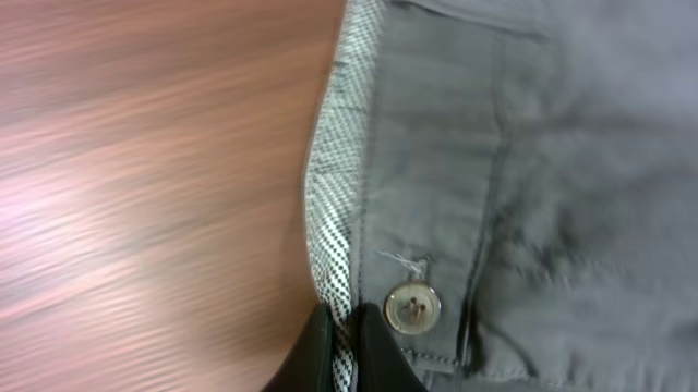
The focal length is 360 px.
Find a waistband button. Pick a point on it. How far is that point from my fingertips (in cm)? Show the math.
Where the fingertips would meet: at (345, 322), depth: about 9.5 cm
Waistband button: at (413, 305), depth: about 11.1 cm
Forward = object depth - fingertip depth = 11.1 - 9.5 = 1.6 cm
Right of the fingertips: about 2.1 cm
Down from the fingertips: about 0.0 cm
Distance = sqrt(forward^2 + right^2 + down^2) = sqrt(1.6^2 + 2.1^2 + 0.0^2) = 2.6 cm
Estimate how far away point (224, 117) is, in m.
0.101
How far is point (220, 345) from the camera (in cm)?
10.2
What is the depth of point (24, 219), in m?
0.094
